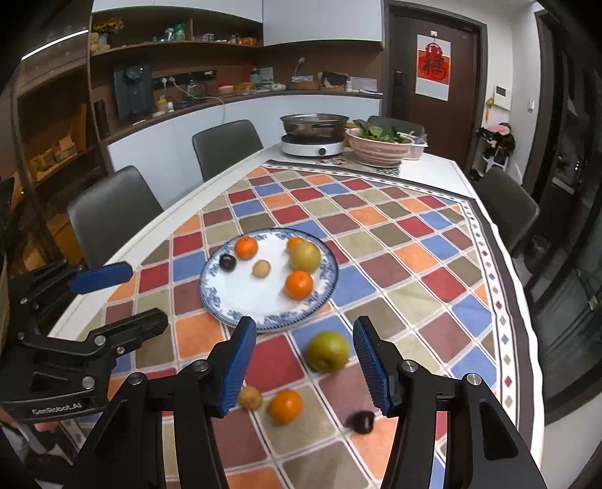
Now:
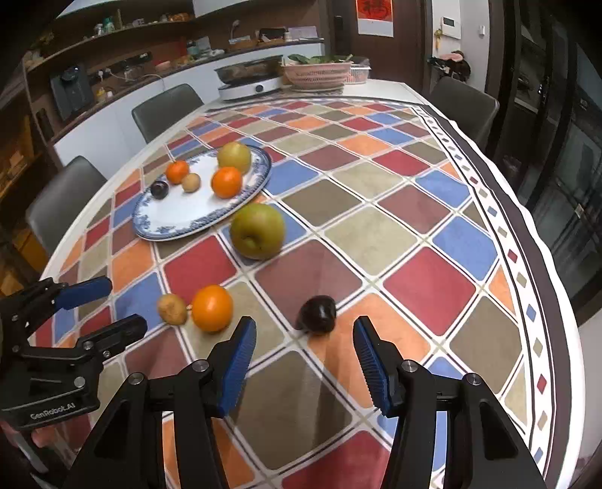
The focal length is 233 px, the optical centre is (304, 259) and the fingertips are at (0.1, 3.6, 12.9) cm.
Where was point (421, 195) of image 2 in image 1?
[453, 324]
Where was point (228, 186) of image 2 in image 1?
[300, 291]
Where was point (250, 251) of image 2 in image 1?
[320, 367]
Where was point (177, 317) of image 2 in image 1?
[255, 406]
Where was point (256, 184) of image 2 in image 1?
[324, 295]
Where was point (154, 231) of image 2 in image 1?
[226, 313]
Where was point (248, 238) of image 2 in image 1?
[323, 360]
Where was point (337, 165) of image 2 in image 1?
[392, 282]
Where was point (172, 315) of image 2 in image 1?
[252, 405]
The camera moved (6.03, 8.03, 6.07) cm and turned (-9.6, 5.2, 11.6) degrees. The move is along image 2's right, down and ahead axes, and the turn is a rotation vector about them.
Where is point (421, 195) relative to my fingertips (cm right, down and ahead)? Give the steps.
In image 1: (453, 324)
Lens distortion: too large to triangulate
Depth ≈ 24.7 cm
Right of the camera ≈ 14.0 cm
Down from the camera ≈ -7.6 cm
From the fingertips = (right, down, depth) - fingertips = (14.0, -7.6, 24.7) - (0.1, 3.6, 12.9) = (13.9, -11.2, 11.8) cm
Between the fingers? no
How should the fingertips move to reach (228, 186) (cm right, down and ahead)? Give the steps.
In image 1: (300, 291)
Lens distortion: too large to triangulate
Depth ≈ 25.1 cm
Right of the camera ≈ -8.9 cm
Down from the camera ≈ -8.5 cm
From the fingertips = (right, down, depth) - fingertips = (-8.9, -8.5, 25.1) - (0.1, 3.6, 12.9) = (-9.0, -12.1, 12.2) cm
Between the fingers? no
